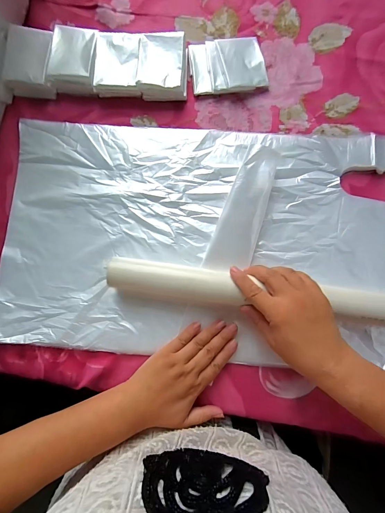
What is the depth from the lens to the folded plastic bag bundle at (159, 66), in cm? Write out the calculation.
Edges: (161, 32), (161, 101)
Actual size across the view ≈ 9.9 cm
Size in the image = 101 − 32 = 69 px
Focal length ≈ 260 px
Distance = focal length × actual size / size in the image = 260 × 9.9 / 69 = 37.3 cm
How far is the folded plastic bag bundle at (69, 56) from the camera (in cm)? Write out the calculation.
Edges: (71, 26), (71, 94)
Actual size across the view ≈ 10.1 cm
Size in the image = 94 − 26 = 68 px
Distance = focal length × actual size / size in the image = 260 × 10.1 / 68 = 38.6 cm
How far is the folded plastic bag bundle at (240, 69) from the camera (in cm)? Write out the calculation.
Edges: (209, 69), (264, 60)
Actual size across the view ≈ 8.1 cm
Size in the image = √((264 − 209)² + (69 − 60)²) = 56 px
Distance = focal length × actual size / size in the image = 260 × 8.1 / 56 = 37.6 cm
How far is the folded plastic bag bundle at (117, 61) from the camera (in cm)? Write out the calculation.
Edges: (117, 32), (117, 97)
Actual size across the view ≈ 9.4 cm
Size in the image = 97 − 32 = 65 px
Distance = focal length × actual size / size in the image = 260 × 9.4 / 65 = 37.6 cm
